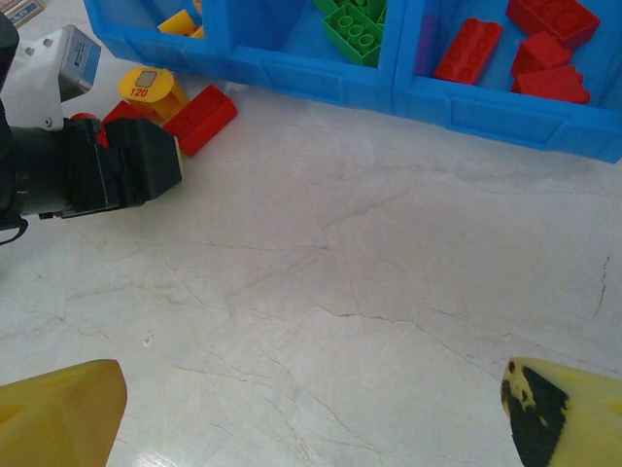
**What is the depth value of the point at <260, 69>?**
0.318 meters

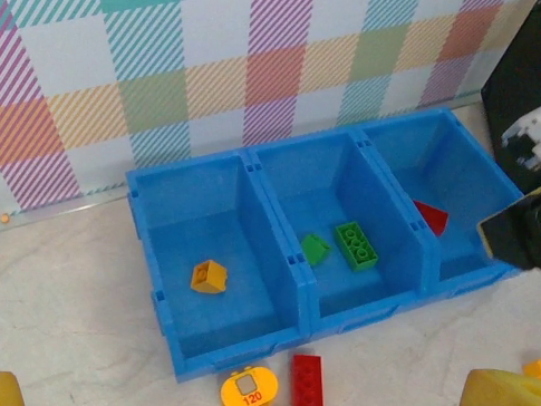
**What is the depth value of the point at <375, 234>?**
0.591 meters

